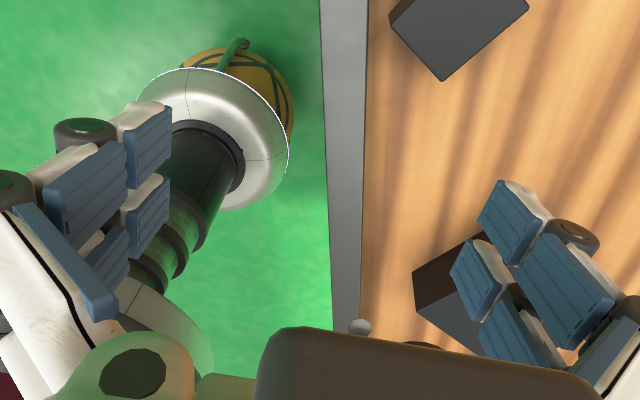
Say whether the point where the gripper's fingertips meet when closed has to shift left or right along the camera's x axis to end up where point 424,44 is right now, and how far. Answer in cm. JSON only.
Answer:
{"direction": "right", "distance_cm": 6.0}

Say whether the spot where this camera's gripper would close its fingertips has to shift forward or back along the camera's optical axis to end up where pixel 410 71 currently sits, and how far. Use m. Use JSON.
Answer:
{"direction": "forward", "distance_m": 0.118}

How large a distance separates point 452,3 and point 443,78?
0.043 meters

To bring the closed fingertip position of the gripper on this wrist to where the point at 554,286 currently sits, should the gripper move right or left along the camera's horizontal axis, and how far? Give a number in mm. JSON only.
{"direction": "right", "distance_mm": 62}

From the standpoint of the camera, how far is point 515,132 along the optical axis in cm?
28.8

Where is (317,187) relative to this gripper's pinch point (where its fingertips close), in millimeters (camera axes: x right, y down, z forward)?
(-12, -44, 1209)

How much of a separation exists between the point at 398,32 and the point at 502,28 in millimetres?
58

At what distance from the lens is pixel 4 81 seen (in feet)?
4.013

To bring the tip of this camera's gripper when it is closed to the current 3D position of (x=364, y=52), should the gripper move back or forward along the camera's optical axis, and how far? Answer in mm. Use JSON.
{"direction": "forward", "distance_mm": 89}

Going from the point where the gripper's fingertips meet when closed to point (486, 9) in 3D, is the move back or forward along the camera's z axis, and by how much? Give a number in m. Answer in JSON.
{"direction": "forward", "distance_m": 0.064}

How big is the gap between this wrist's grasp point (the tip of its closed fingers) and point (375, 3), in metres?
0.160

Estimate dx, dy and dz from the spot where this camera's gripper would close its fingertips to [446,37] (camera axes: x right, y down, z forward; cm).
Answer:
(7.2, -9.5, 7.5)

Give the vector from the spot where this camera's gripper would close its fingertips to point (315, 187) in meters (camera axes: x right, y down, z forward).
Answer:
(-0.019, -0.044, 1.210)

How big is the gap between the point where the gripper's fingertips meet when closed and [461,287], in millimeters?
65

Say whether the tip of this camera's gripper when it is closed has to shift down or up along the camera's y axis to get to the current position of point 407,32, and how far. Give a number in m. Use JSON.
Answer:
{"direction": "up", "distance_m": 0.098}

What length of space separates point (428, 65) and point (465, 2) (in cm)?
3.8

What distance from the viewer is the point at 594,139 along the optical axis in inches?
11.24

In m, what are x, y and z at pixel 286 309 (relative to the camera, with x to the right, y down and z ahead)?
(-0.160, 0.522, 1.821)

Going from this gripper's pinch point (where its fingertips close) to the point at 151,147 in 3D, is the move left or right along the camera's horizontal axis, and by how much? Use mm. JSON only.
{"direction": "left", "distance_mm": 56}

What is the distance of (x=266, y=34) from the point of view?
1054 mm
